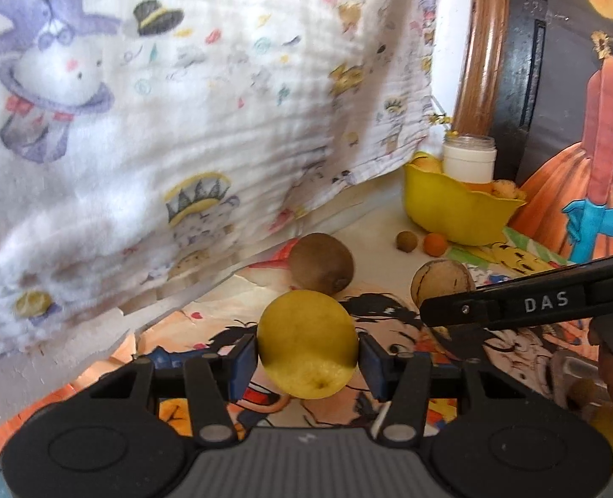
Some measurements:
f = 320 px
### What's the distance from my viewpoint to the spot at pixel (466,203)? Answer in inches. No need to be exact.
15

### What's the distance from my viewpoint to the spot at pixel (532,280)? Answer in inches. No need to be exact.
4

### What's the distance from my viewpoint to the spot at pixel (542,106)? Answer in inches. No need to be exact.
22

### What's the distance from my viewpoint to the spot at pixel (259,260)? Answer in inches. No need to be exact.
11

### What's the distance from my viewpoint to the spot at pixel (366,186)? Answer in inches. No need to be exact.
18

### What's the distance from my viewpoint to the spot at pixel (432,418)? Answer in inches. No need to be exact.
7

